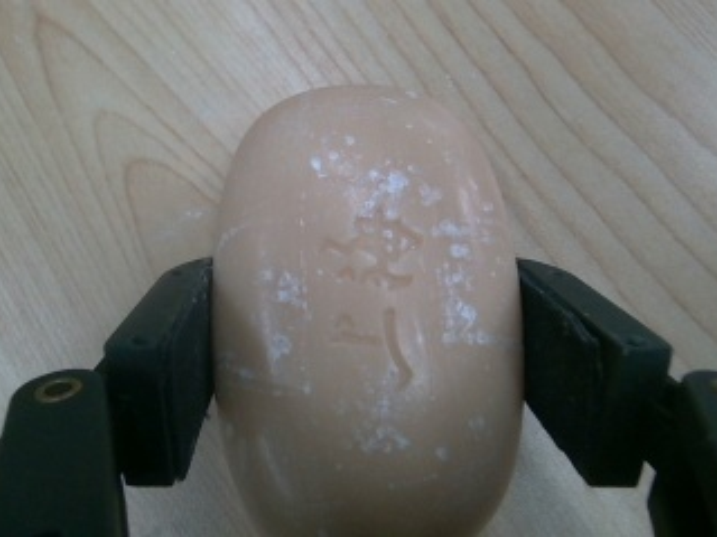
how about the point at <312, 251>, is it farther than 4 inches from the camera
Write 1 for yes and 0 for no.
0
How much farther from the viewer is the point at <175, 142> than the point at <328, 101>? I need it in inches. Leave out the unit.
1.0
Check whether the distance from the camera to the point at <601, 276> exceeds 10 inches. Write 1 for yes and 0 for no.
0
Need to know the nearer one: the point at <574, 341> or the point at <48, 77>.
point at <574, 341>
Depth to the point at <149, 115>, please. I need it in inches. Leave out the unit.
4.5
